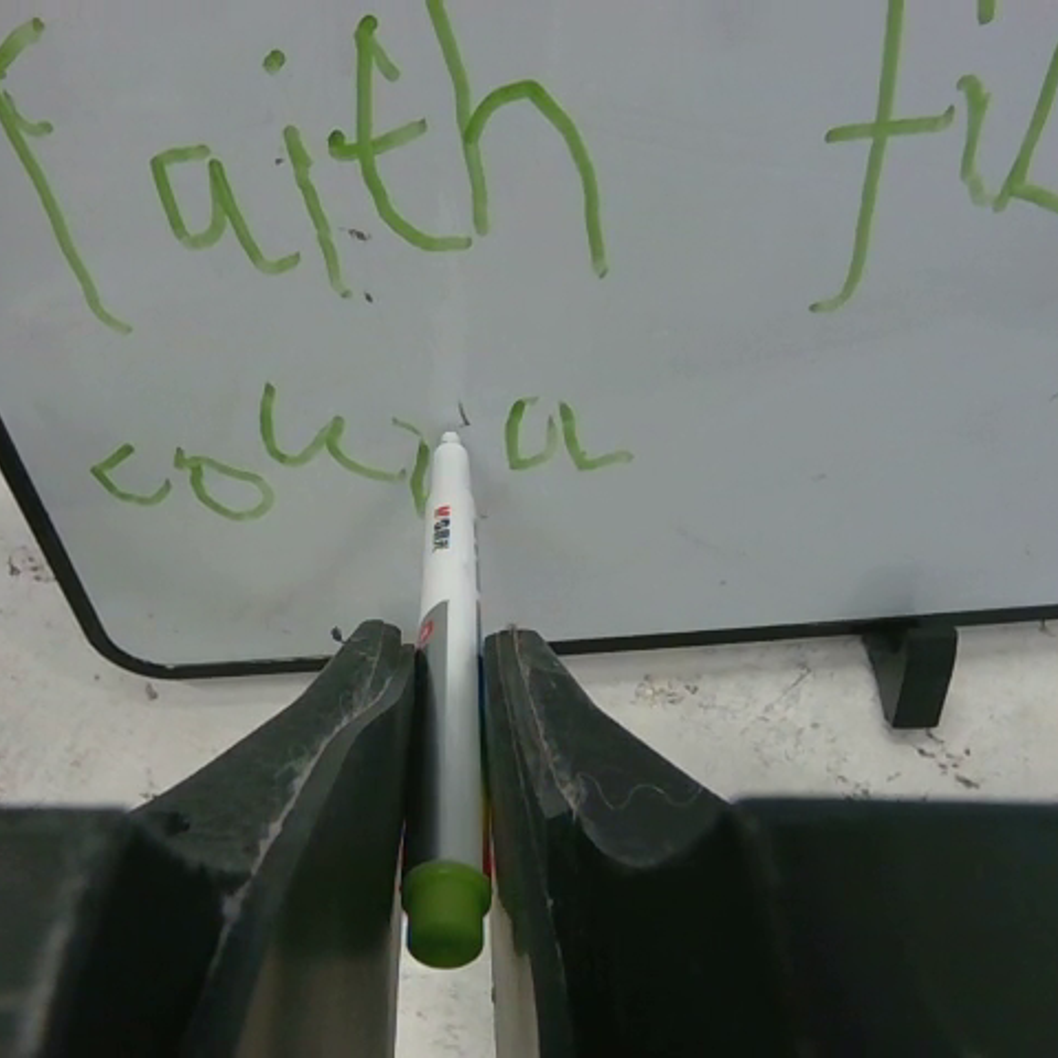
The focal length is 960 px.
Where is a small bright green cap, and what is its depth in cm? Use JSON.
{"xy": [444, 887], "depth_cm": 9.5}
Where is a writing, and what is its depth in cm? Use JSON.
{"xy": [243, 501], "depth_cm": 23.2}
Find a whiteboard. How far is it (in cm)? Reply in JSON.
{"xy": [840, 285], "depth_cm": 19.5}
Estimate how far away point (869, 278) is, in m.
0.19
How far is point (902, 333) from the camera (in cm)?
20.2
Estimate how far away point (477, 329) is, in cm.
20.2
